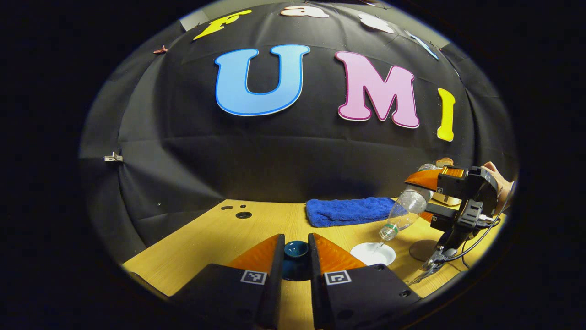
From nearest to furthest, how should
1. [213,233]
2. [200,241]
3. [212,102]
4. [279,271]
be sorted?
[279,271] < [200,241] < [213,233] < [212,102]

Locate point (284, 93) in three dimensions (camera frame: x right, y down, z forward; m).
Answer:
(-0.024, -0.245, 0.377)

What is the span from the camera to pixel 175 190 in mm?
466

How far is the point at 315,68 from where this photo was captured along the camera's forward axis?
35.5 centimetres

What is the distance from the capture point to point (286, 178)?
50.2 centimetres

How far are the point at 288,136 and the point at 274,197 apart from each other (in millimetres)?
272

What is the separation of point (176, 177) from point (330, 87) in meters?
0.69

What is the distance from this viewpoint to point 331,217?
0.38 metres

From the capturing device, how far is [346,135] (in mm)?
426

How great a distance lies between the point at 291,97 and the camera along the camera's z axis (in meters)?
0.38

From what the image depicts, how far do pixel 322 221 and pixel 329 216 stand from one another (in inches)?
1.02

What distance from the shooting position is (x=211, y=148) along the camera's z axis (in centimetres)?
44.6

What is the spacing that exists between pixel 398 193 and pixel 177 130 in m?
0.93

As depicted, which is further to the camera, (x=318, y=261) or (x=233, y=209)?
(x=233, y=209)

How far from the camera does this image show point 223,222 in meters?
0.38

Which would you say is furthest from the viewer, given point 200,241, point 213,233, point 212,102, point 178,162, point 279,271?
point 178,162

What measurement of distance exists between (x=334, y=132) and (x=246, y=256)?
42.4cm

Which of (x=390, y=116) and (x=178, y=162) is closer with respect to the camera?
(x=390, y=116)

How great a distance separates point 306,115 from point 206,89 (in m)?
0.36

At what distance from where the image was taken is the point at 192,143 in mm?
431

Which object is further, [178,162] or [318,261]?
[178,162]

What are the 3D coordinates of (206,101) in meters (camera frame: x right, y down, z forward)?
(-0.290, -0.246, 0.378)

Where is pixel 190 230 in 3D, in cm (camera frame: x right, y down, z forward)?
(-28.4, 20.1, 28.8)
